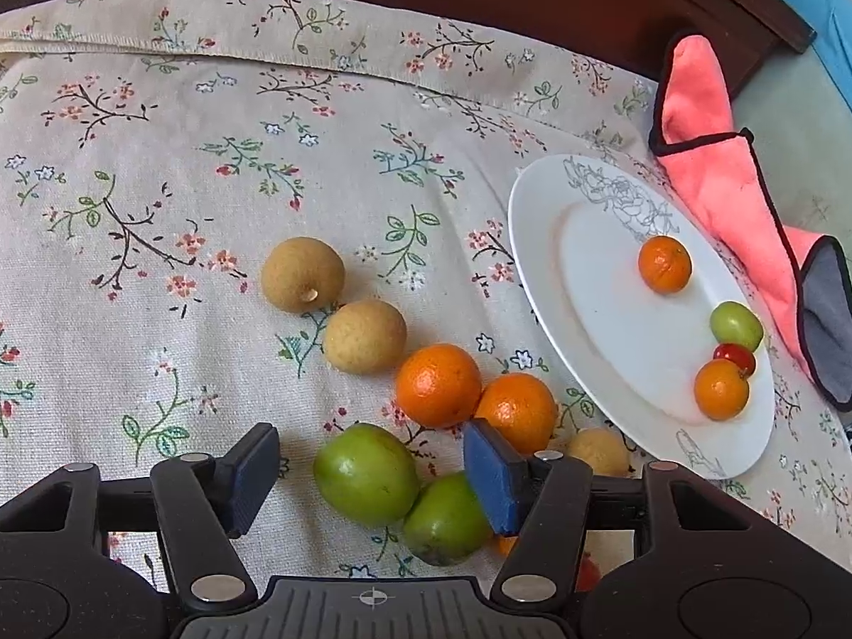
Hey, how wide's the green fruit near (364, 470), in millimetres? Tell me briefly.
Approximately 28 mm.
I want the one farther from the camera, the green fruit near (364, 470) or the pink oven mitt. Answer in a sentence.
The pink oven mitt is farther.
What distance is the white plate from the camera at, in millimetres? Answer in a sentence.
The white plate sits about 282 mm away.
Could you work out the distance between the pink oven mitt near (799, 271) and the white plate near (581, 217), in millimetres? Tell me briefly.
Around 209 mm, point to point.
